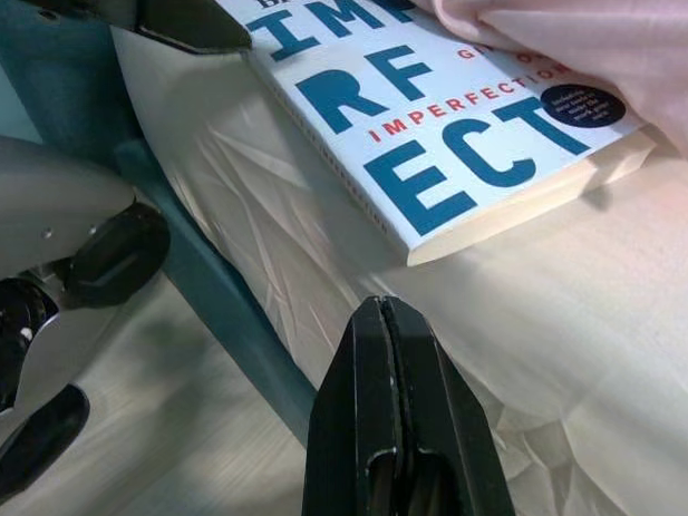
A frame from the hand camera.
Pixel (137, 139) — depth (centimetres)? 47.8 cm
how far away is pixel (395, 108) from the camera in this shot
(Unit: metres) 0.200 m
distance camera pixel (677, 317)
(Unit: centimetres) 15.7 cm
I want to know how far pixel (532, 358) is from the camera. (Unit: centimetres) 17.1 cm
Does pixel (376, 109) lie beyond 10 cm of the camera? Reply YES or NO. YES
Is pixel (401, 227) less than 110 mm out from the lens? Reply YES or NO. NO
